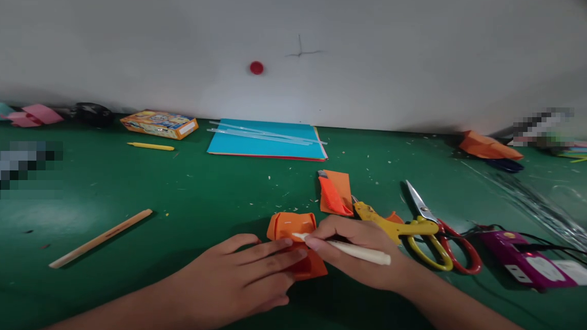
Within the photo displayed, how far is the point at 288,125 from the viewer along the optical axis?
1.816 feet

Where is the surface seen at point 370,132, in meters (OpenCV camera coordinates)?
(0.277, -0.155, 0.629)

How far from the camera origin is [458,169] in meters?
0.518

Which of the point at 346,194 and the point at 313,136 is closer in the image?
the point at 346,194

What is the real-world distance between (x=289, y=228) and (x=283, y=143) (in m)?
0.309

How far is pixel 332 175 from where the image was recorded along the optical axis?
39.7 cm

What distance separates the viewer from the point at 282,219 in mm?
232

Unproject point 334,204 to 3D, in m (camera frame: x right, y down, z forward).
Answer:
(0.078, 0.101, 0.321)

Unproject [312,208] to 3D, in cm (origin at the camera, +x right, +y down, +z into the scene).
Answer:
(3.6, 11.3, 32.0)

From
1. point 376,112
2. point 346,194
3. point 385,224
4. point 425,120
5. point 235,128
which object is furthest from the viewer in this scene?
point 425,120

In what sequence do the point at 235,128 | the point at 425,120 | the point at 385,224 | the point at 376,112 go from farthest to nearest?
1. the point at 425,120
2. the point at 376,112
3. the point at 235,128
4. the point at 385,224

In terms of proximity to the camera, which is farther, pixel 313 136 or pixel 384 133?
pixel 384 133

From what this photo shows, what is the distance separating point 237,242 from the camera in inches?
7.02

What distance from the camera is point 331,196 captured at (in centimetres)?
33.5

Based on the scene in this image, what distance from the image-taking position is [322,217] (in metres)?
0.313

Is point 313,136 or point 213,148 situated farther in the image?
point 313,136

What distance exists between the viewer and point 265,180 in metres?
0.357

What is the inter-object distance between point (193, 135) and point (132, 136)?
0.490 feet

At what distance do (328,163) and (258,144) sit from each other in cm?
19.8

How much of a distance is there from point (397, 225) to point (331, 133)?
1.323 feet

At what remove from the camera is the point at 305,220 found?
238mm

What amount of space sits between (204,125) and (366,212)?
0.511 m

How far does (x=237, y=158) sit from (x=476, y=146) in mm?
750
